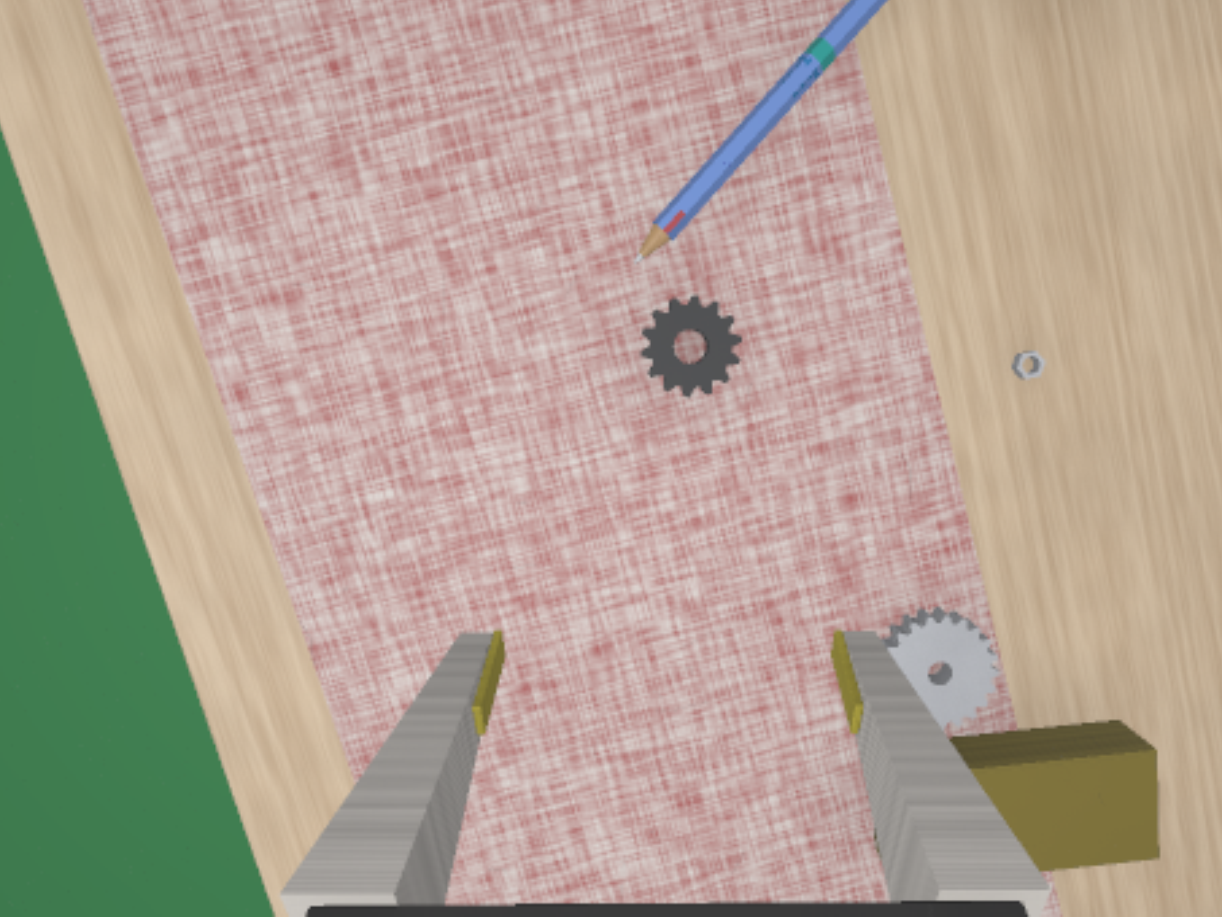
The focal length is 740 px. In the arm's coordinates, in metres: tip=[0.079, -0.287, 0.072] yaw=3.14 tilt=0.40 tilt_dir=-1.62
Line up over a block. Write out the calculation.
Block: pixel (1072, 791)
Spot straight below the gripper: (662, 505)
Error right in the picture ≈ 0.149 m
Error up in the picture ≈ -0.102 m
Picture right, in the arm's axes = (cos(yaw), sin(yaw)) = (cos(3.14), sin(3.14)) = (-1.000, 0.002)
Picture up, in the arm's axes = (-sin(yaw), cos(yaw)) = (-0.002, -1.000)
Move = error right * picture right + error up * picture up = 0.149 * (-1.000, 0.002) + (-0.102) * (-0.002, -1.000) = (-0.149, 0.102) m
New position = tip + move = (0.079, -0.287) + (-0.149, 0.102) = (-0.070, -0.185) m
Length of the move = sqrt((-0.149)^2 + 0.102^2) = 0.181 m
Lined up before the move (within 0.02 m)? 0.181 >= 0.02, so no
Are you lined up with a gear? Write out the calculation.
Gear: pixel (708, 330)
Spot straight below the gripper: (662, 505)
Error right in the picture ≈ 0.016 m
Error up in the picture ≈ 0.065 m
Picture right, in the arm's axes = (cos(yaw), sin(yaw)) = (cos(3.14), sin(3.14)) = (-1.000, 0.002)
Picture up, in the arm's axes = (-sin(yaw), cos(yaw)) = (-0.002, -1.000)
Move = error right * picture right + error up * picture up = 0.016 * (-1.000, 0.002) + 0.065 * (-0.002, -1.000) = (-0.016, -0.065) m
New position = tip + move = (0.079, -0.287) + (-0.016, -0.065) = (0.063, -0.352) m
Length of the move = sqrt((-0.016)^2 + (-0.065)^2) = 0.067 m
Lined up (within 0.02 m)? 0.067 >= 0.02, so no
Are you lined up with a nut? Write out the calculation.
Nut: pixel (1037, 365)
Spot straight below the gripper: (662, 505)
Error right in the picture ≈ 0.141 m
Error up in the picture ≈ 0.053 m
Picture right, in the arm's axes = (cos(yaw), sin(yaw)) = (cos(3.14), sin(3.14)) = (-1.000, 0.002)
Picture up, in the arm's axes = (-sin(yaw), cos(yaw)) = (-0.002, -1.000)
Move = error right * picture right + error up * picture up = 0.141 * (-1.000, 0.002) + 0.053 * (-0.002, -1.000) = (-0.141, -0.053) m
New position = tip + move = (0.079, -0.287) + (-0.141, -0.053) = (-0.062, -0.340) m
Length of the move = sqrt((-0.141)^2 + (-0.053)^2) = 0.151 m
Lined up (within 0.02 m)? 0.151 >= 0.02, so no
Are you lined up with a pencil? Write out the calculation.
Pencil: pixel (778, 101)
Spot straight below the gripper: (662, 505)
Error right in the picture ≈ 0.040 m
Error up in the picture ≈ 0.144 m
Picture right, in the arm's axes = (cos(yaw), sin(yaw)) = (cos(3.14), sin(3.14)) = (-1.000, 0.002)
Picture up, in the arm's axes = (-sin(yaw), cos(yaw)) = (-0.002, -1.000)
Move = error right * picture right + error up * picture up = 0.040 * (-1.000, 0.002) + 0.144 * (-0.002, -1.000) = (-0.040, -0.144) m
New position = tip + move = (0.079, -0.287) + (-0.040, -0.144) = (0.039, -0.431) m
Length of the move = sqrt((-0.040)^2 + (-0.144)^2) = 0.149 m
Lined up (within 0.02 m)? 0.149 >= 0.02, so no
